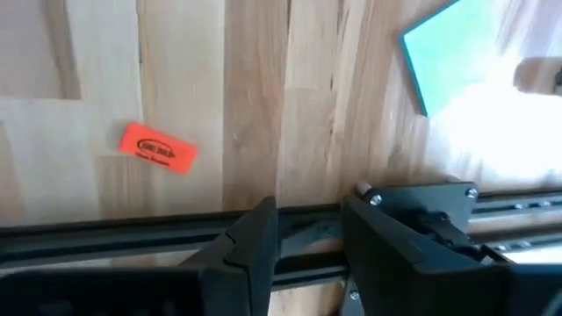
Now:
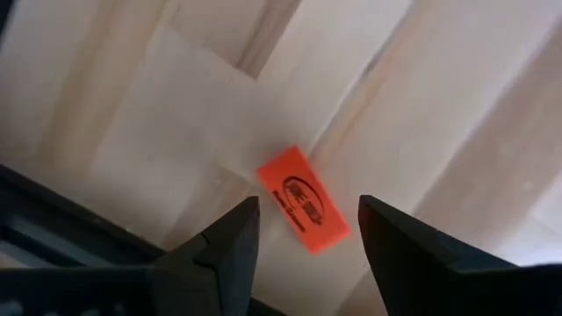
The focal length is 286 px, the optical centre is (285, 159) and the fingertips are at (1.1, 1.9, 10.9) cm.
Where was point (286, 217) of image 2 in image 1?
[154, 163]
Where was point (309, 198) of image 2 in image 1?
[157, 146]
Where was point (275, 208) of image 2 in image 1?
[147, 162]
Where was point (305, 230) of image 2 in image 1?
[168, 164]
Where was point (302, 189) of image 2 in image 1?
[150, 143]
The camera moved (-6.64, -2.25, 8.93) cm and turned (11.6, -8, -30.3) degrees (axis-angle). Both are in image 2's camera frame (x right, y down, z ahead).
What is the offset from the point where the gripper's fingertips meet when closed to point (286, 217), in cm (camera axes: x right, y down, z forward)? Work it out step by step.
Same point in image 1: (154, 163)
Lens distortion: small
Corrected for the turn = (154, 163) rotated by (-11.6, 8, 30.3) degrees = (198, 163)
Disparity in x = 198 - 286 = -88 px
Pixels from centre = 198 - 285 = -87 px
Depth = (focal length × move right - pixels from centre × move ahead) / disparity = (286 × (-6.64) - (-87) × 8.93) / (-88) = (-1899.04 - (-776.91)) / (-88) = -1122.13 / (-88) = 12.8 cm
Right of the camera = (x - centre x) × depth / focal length = (286 - 285) × 12.8 / 286 = 0.0 cm
Down from the camera = (y - centre y) × depth / focal length = (217 - 159) × 12.8 / 286 = 2.6 cm
From the fingertips = (right, down, depth) - fingertips = (0.0, 2.6, 12.8) - (1.1, 1.9, 10.9) = (-1.1, 0.7, 1.9) cm
Would the fingertips close on that exact spot? maybe
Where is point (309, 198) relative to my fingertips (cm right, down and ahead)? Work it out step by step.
Same point in image 1: (157, 146)
Lens distortion: small
Corrected for the turn = (157, 146) rotated by (-11.6, 8, 30.3) degrees = (210, 151)
Disparity in x = 210 - 309 = -99 px
Pixels from centre = 210 - 285 = -75 px
Depth = (focal length × move right - pixels from centre × move ahead) / disparity = (286 × (-6.64) - (-75) × 8.93) / (-99) = (-1899.04 - (-669.75)) / (-99) = -1229.29 / (-99) = 12.4 cm
Right of the camera = (x - centre x) × depth / focal length = (309 - 285) × 12.4 / 286 = 1.0 cm
Down from the camera = (y - centre y) × depth / focal length = (198 - 159) × 12.4 / 286 = 1.7 cm
From the fingertips = (right, down, depth) - fingertips = (1.0, 1.7, 12.4) - (1.1, 1.9, 10.9) = (-0.1, -0.2, 1.5) cm
Would the fingertips close on that exact spot? maybe
